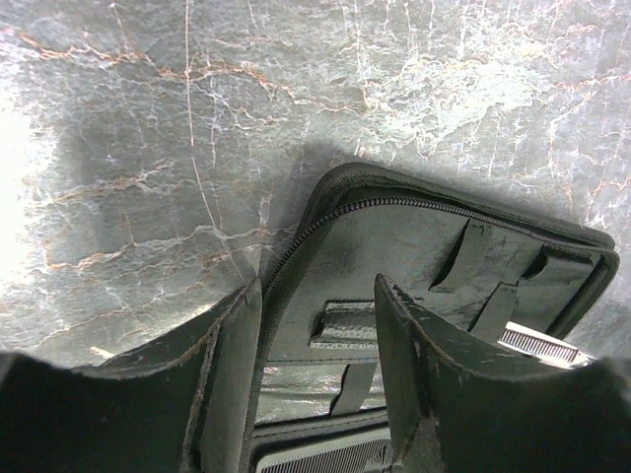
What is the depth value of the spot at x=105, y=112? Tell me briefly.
About 10.7 cm from the camera.
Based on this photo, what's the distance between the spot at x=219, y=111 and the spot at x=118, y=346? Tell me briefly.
Approximately 8.8 cm.
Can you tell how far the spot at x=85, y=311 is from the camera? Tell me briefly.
About 12.5 cm.
